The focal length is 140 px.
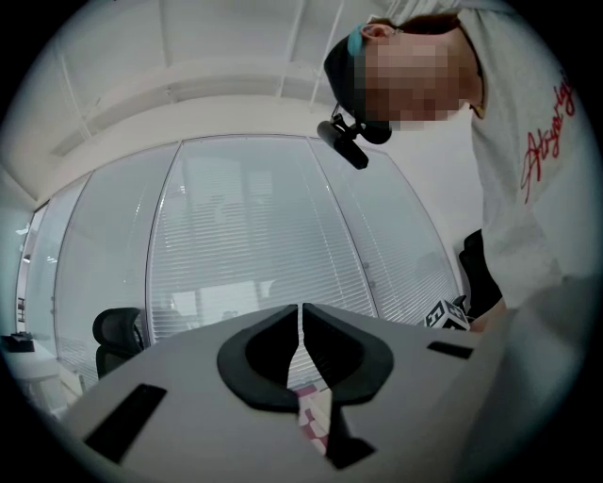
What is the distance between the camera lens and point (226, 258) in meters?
0.61

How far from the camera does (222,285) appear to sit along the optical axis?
1.841 ft

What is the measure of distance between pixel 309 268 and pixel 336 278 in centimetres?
15.4

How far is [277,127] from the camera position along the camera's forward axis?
1.12 metres

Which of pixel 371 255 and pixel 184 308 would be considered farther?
pixel 371 255

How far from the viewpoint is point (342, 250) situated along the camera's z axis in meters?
0.78

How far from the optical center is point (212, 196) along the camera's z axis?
707mm

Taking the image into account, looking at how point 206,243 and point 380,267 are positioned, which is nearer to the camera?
point 206,243

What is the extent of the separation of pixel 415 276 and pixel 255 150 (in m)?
1.48

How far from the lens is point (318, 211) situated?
84.3 centimetres

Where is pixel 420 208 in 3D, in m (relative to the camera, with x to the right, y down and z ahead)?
(1.238, -0.314, 1.198)

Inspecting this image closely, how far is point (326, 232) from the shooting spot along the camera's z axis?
797 mm

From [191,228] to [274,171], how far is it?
2.021 ft

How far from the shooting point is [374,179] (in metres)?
1.15

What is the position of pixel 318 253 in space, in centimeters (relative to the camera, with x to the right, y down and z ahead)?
(9.4, 7.3, 73.5)

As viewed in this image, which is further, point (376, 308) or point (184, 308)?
point (376, 308)

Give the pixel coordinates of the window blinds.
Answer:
(263, 236)

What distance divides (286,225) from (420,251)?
1.08 metres
